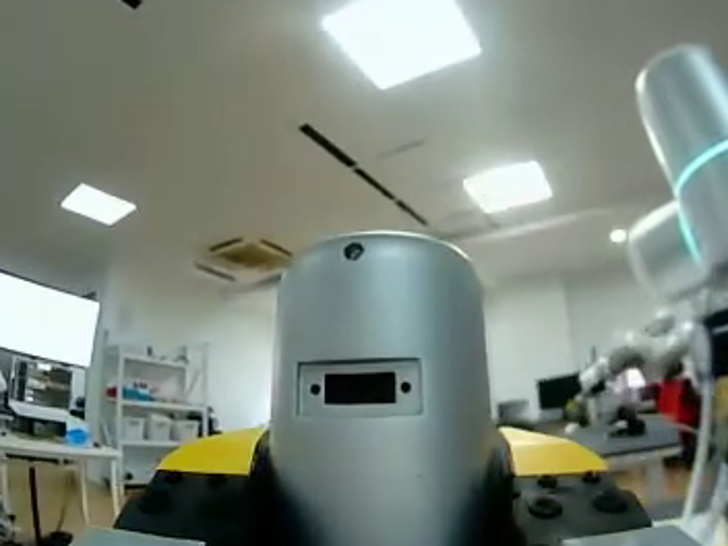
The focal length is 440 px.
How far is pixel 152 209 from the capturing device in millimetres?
3471

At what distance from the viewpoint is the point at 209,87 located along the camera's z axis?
2.195m

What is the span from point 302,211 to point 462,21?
223.5 cm

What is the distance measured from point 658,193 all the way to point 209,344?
208.42 inches

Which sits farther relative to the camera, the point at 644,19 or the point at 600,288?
the point at 600,288

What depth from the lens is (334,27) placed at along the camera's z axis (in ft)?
5.857

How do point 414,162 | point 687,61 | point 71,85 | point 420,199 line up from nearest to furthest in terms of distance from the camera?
point 687,61, point 71,85, point 414,162, point 420,199

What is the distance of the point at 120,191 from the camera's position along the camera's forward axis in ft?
10.307

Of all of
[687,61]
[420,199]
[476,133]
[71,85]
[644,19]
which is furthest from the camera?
[420,199]

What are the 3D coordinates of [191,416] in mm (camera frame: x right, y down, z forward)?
(-2071, 1733, 4770)

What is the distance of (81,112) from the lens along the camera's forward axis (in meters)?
2.202

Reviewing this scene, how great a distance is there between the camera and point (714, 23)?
1.530 metres

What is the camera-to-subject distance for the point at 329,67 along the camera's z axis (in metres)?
2.137

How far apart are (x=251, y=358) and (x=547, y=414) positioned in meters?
3.738

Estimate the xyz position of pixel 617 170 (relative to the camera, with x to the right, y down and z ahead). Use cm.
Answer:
(207.0, -81.9, 309.0)

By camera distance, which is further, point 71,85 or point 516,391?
point 516,391

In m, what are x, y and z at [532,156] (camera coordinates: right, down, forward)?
(1.223, -0.844, 2.941)

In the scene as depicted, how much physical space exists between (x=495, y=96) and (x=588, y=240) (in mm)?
2594

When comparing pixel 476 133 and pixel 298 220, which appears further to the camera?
pixel 298 220

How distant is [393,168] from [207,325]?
338.2cm

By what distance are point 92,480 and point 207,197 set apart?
332.4cm

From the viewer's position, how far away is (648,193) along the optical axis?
11.274ft

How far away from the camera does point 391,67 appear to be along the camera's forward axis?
80.51 inches
